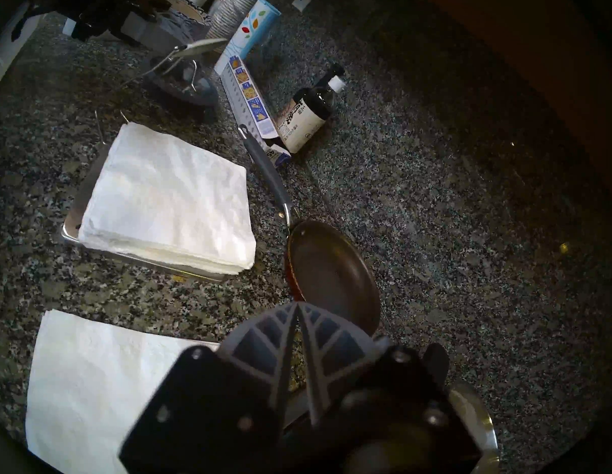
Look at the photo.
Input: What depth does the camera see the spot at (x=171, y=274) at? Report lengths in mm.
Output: 252 mm
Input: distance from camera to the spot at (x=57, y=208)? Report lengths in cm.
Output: 19.6 cm
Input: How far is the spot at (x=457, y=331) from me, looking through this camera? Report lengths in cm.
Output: 41.5 cm
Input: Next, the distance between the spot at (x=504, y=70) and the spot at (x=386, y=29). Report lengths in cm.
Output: 27.0 cm
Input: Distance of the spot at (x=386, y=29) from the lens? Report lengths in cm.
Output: 47.5 cm
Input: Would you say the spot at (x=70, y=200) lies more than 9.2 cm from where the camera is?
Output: yes
